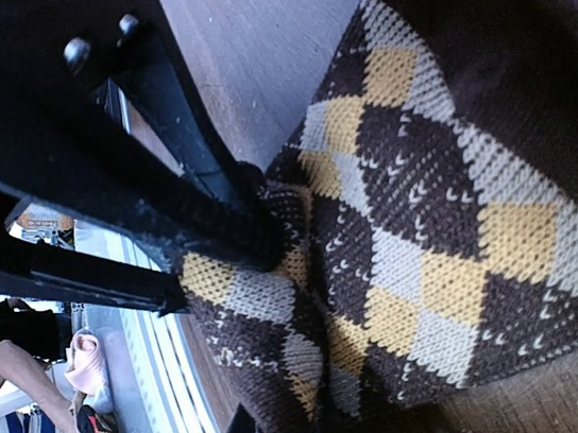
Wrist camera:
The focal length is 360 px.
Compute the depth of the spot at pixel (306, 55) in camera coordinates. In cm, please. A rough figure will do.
10 cm.

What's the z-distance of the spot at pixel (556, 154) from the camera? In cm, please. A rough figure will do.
4 cm.

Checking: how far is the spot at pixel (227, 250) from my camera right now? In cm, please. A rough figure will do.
7 cm.

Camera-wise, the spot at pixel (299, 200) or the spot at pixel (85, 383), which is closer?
The spot at pixel (299, 200).

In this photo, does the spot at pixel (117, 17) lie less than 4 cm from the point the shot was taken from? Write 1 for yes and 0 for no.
0

